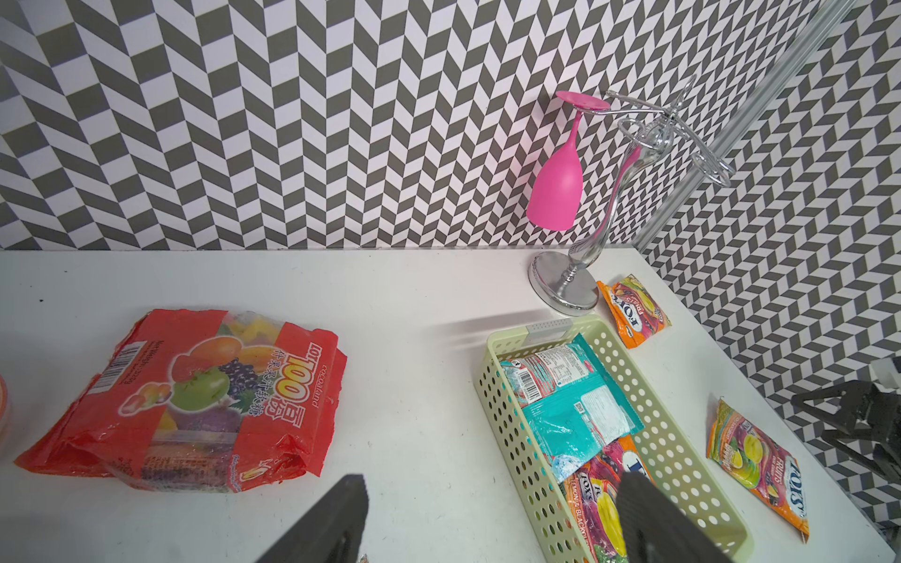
<question>To protect a centred gripper from the teal candy bag at [586, 415], on which side should a bumper pad go, left or right?</question>
<answer>Right.</answer>
<question>I want a half-size crop that includes the part of the pale green perforated plastic basket at [671, 458]. Which half do I discard, left or right?</question>
<answer>Left.</answer>
